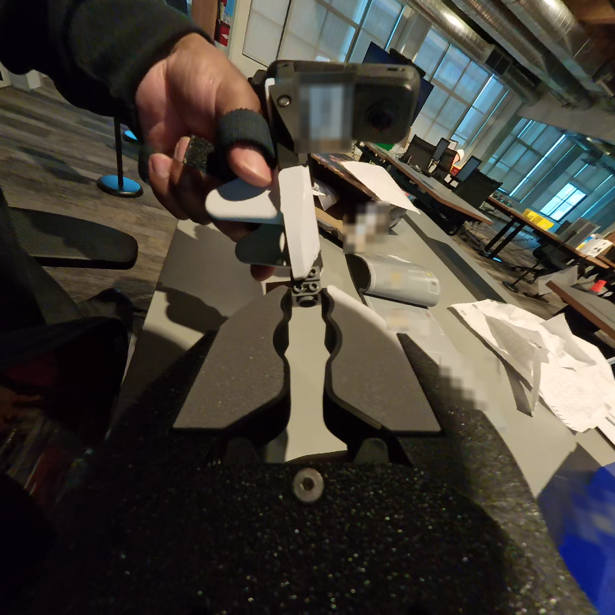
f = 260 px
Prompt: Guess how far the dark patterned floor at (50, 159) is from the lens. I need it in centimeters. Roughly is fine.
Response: approx. 161 cm

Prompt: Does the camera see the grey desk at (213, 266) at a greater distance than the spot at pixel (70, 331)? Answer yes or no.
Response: yes

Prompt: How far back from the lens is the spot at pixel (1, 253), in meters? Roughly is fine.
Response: approx. 0.16 m

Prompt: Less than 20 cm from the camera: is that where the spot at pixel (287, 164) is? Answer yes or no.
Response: yes

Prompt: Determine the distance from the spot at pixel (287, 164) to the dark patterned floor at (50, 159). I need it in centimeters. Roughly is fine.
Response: approx. 233 cm

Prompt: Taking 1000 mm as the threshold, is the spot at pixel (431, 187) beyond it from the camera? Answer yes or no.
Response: yes

